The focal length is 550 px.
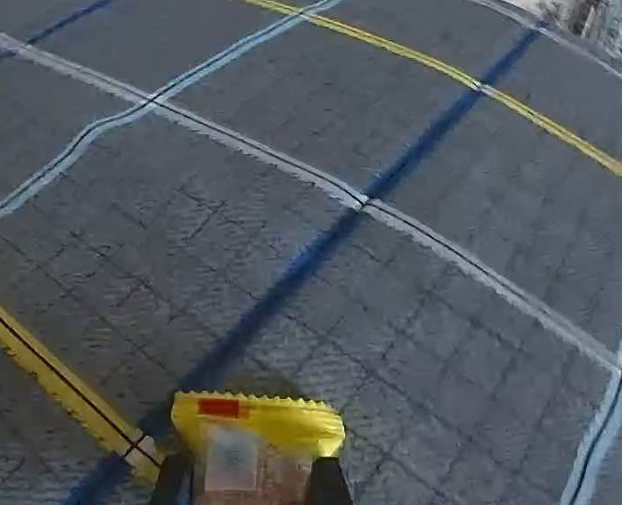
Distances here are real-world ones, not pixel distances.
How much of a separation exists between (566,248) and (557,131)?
7.2 centimetres

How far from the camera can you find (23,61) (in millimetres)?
225

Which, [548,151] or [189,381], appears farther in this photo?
[548,151]

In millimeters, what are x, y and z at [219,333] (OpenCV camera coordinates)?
(-23, 21, 139)

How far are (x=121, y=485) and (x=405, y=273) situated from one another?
96 mm

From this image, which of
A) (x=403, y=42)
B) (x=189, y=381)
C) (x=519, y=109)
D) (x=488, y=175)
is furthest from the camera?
(x=403, y=42)

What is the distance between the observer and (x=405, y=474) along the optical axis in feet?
0.39

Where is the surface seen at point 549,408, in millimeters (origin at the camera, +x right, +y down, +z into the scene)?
(65, 39, 133)

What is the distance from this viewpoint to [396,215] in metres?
0.17

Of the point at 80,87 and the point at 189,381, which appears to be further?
the point at 80,87

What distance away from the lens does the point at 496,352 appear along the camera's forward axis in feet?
0.47

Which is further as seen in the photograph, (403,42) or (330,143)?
(403,42)

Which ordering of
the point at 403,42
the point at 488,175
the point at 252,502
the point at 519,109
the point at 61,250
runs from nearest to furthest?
the point at 252,502 < the point at 61,250 < the point at 488,175 < the point at 519,109 < the point at 403,42

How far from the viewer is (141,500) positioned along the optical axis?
4.27 inches

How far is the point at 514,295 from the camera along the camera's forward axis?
0.515 feet

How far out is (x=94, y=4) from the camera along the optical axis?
26.7 centimetres

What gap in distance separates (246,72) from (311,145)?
0.06 metres

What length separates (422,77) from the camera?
0.759 feet

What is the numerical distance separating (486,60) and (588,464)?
7.81 inches

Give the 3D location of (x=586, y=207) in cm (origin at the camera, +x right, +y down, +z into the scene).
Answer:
(10.4, -2.0, 18.9)

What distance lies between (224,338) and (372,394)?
0.132ft

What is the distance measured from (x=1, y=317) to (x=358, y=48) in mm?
190

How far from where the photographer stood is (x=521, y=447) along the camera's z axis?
0.13 m
